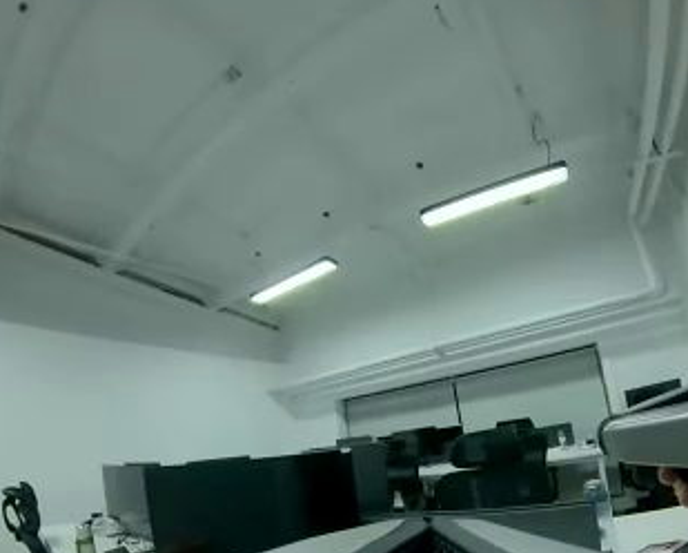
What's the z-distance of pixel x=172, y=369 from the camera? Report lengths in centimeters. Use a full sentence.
From the viewpoint of this photo, pixel x=172, y=369 is 389.2 cm away.
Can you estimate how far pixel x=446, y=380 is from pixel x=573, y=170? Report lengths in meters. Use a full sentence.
Pixel x=573, y=170 and pixel x=446, y=380 sit about 2.787 m from each other.
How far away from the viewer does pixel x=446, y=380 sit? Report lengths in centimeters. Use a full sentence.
In camera coordinates, pixel x=446, y=380 has a depth of 392.5 cm.
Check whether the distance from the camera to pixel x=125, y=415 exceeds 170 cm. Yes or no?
yes
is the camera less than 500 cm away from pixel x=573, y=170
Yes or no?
yes
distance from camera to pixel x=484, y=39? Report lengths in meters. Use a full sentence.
Pixel x=484, y=39 lies at roughly 1.966 m from the camera.
